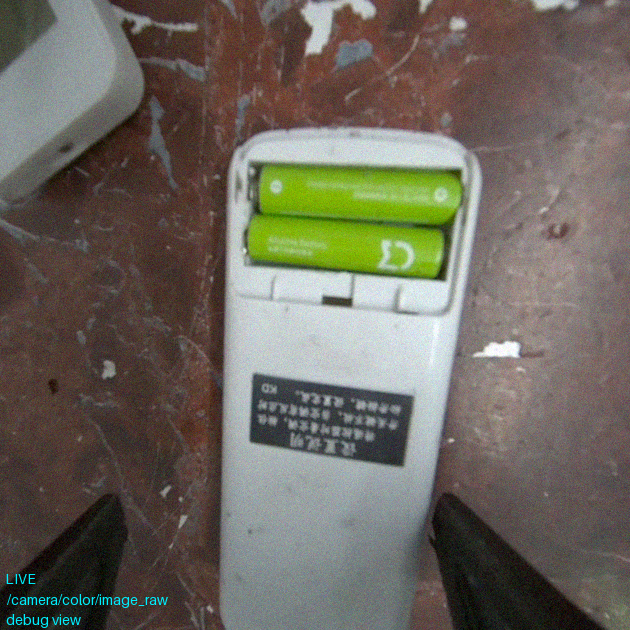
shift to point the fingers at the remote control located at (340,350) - right by 0.01 m, up by 0.05 m
